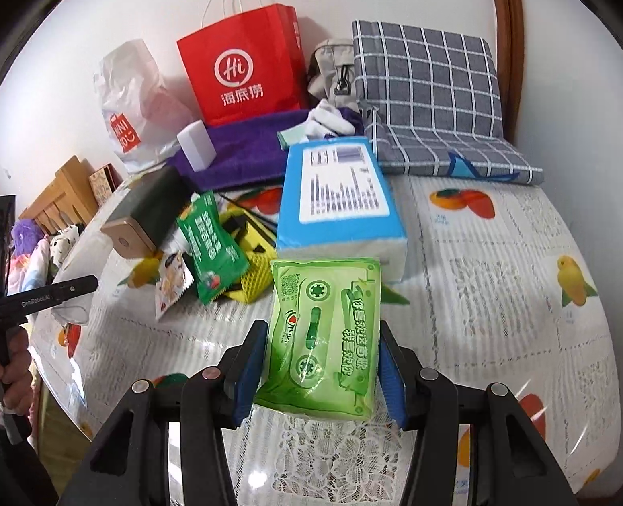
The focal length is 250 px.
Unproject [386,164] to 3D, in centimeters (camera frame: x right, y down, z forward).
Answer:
(8.8, -10.7, 27.4)

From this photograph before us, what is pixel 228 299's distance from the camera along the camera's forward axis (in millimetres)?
207

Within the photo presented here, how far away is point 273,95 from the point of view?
0.416m

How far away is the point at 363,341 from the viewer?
0.096 meters

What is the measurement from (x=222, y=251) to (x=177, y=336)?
0.290 ft

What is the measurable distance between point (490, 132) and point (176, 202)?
0.525 metres

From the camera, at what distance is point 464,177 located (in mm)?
269

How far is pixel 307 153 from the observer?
0.236 meters

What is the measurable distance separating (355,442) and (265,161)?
0.983ft

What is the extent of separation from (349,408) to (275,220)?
0.711 feet

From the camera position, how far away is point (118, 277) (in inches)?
10.14

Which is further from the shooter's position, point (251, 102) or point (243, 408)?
point (251, 102)

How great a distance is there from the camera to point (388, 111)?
1.108 feet

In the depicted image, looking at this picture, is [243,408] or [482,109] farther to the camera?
[482,109]

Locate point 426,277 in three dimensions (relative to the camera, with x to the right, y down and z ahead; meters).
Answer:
(0.096, 0.019, 0.190)

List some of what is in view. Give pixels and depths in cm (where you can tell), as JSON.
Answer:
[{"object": "red paper bag", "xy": [243, 70], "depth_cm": 37.5}, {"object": "white label", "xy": [339, 199], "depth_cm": 18.1}, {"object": "yellow mesh sponge", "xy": [257, 271]}, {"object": "grey checked cushion", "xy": [428, 86], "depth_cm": 30.7}, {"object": "green snack packet", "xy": [211, 247], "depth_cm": 21.3}, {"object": "cassette tape", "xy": [325, 335], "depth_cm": 9.9}]

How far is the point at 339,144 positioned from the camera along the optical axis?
0.784 ft

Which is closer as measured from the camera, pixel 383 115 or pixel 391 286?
pixel 391 286
